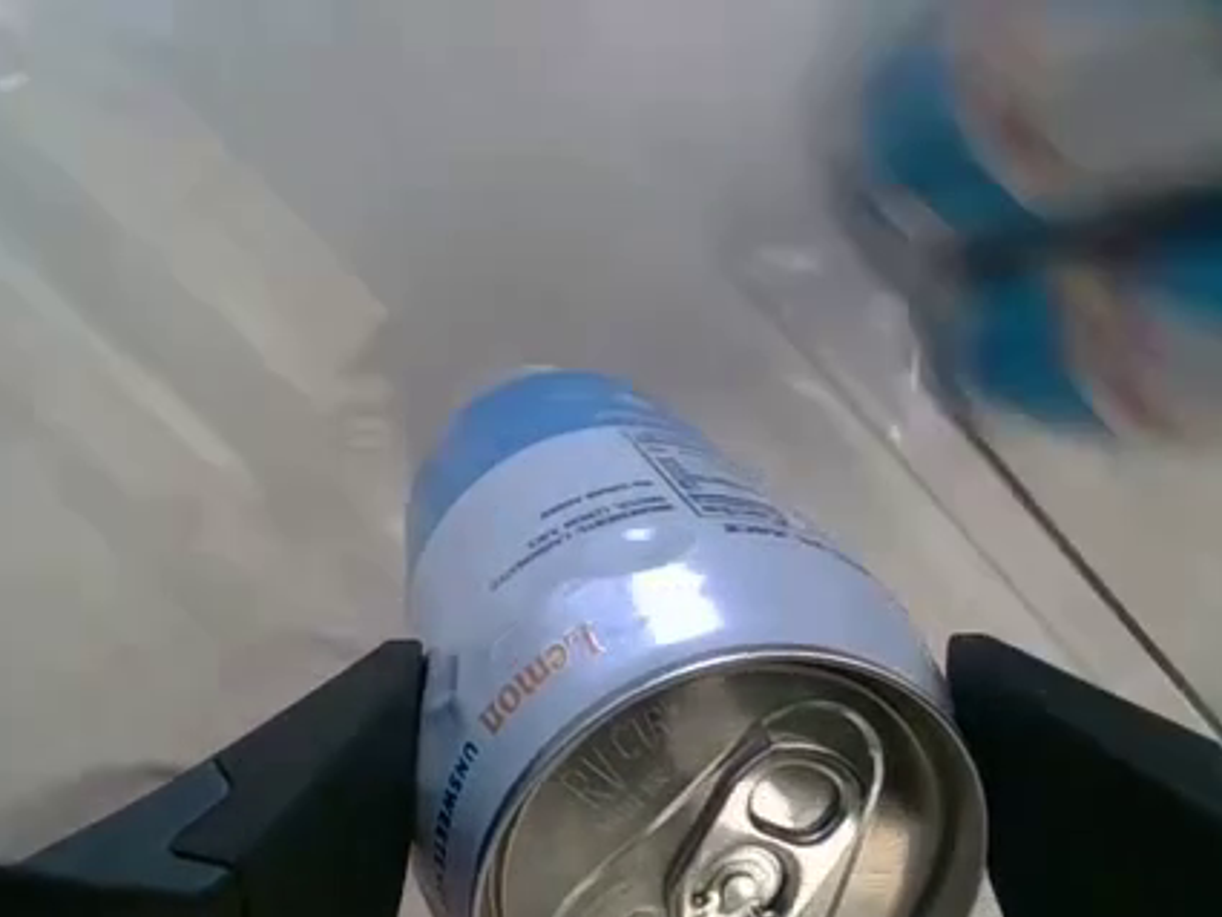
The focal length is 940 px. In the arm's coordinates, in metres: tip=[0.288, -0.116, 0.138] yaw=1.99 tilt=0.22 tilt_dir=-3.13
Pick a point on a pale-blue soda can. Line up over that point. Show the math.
Pale-blue soda can: pixel (659, 720)
Spot straight below the gripper: (694, 676)
Gap right in the picture ≈ -0.008 m
Gap up in the picture ≈ 0.002 m
Picture right, in the arm's axes = (cos(yaw), sin(yaw)) = (cos(1.99), sin(1.99)) = (-0.407, 0.913)
Picture up, in the arm's axes = (-sin(yaw), cos(yaw)) = (-0.913, -0.407)
Move = gap right × picture right + gap up × picture up = -0.008 × (-0.407, 0.913) + 0.002 × (-0.913, -0.407) = (0.001, -0.008) m
New position = tip + move = (0.288, -0.116) + (0.001, -0.008) = (0.289, -0.124) m
Length of the move = √(0.001² + (-0.008)²) = 0.008 m
Already lined up (within 0.02 m)? 0.008 < 0.02, so yes
